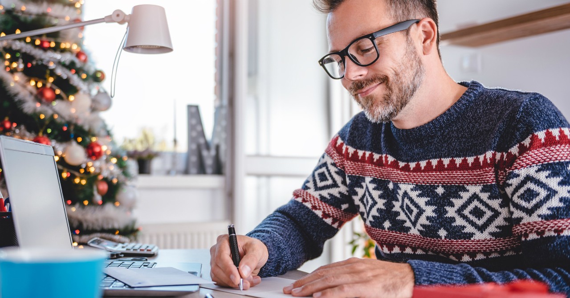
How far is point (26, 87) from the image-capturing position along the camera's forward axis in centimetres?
195

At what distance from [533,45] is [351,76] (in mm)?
1474

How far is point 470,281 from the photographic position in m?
0.83

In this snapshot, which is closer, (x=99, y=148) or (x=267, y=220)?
(x=267, y=220)

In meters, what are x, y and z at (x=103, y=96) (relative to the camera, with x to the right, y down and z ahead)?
(-0.77, -0.22, 2.13)

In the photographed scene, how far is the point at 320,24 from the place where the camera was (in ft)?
10.7

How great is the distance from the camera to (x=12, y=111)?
1.92m

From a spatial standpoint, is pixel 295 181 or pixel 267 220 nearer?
pixel 267 220

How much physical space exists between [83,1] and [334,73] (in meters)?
1.60

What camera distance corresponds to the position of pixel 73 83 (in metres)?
2.04

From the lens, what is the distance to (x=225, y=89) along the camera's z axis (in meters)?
3.11

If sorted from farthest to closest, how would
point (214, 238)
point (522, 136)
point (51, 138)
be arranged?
point (214, 238) > point (51, 138) > point (522, 136)

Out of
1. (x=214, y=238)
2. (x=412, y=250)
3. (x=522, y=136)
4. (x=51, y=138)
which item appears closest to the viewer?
(x=522, y=136)

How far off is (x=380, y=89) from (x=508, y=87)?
148cm

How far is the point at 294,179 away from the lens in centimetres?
317

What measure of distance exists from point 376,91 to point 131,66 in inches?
81.1

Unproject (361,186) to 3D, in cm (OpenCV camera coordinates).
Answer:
(20, 10, 133)

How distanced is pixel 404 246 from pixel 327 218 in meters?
0.23

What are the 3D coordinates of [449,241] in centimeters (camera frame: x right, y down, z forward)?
(36, 20, 111)

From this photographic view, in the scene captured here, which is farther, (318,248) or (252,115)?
(252,115)

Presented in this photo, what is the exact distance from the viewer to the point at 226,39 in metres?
3.11

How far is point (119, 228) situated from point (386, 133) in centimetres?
134

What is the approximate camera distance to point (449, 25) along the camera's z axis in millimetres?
2789
